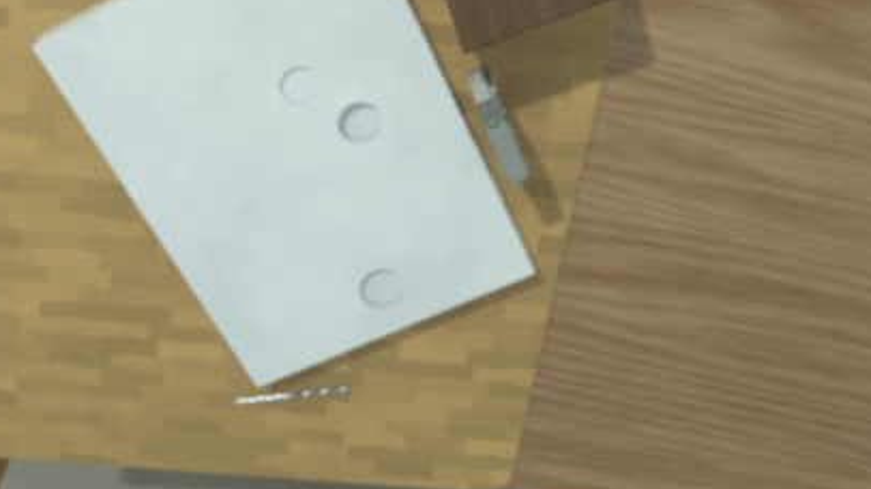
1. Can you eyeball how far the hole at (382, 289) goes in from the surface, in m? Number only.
0.006
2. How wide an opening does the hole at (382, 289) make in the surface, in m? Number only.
0.021
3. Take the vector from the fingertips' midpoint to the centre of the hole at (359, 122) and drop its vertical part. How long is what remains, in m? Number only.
0.076
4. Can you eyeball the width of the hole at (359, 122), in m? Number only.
0.018
